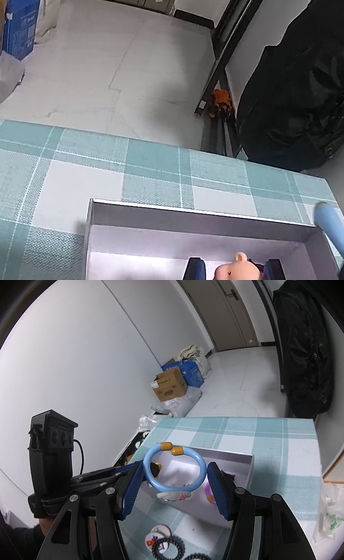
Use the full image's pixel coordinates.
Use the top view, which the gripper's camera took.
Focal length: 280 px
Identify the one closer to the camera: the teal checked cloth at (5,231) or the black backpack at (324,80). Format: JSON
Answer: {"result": "teal checked cloth"}
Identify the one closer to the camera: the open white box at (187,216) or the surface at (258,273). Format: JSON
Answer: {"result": "surface at (258,273)"}
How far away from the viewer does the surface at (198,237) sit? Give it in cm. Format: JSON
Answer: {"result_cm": 19.4}
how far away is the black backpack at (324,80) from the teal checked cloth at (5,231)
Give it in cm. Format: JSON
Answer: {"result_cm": 48.0}
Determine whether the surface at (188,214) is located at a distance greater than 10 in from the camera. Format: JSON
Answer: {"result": false}
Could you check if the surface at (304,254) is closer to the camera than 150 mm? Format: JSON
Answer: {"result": false}
